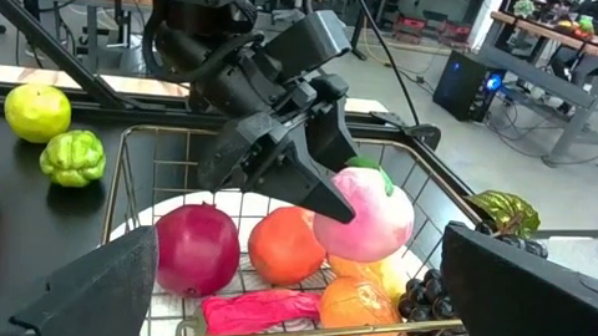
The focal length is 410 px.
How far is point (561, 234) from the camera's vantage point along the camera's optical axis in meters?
2.263

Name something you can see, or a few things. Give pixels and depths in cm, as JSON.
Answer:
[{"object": "red apple", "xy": [196, 247], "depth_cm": 31.9}, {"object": "chili", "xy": [256, 311], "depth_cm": 32.8}]

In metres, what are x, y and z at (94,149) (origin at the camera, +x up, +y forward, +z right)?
(0.020, 0.430, -0.225)

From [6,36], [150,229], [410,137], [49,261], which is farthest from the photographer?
[6,36]

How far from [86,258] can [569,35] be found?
372.3 cm

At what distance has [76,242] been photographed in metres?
0.376

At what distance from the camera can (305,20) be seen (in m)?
0.276

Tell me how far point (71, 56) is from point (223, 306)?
425mm

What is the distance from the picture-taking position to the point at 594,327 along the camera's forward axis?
2.55 inches

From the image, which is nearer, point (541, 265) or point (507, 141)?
point (541, 265)

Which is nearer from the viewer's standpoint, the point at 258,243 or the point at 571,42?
the point at 258,243

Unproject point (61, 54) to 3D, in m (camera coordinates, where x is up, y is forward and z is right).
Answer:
(0.154, 0.525, -0.320)

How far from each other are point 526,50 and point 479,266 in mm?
4257

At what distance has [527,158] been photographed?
10.091 ft

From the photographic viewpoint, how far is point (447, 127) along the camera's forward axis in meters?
3.280

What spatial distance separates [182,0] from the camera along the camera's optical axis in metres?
0.246

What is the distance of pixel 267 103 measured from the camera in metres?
0.292

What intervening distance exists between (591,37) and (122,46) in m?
3.270
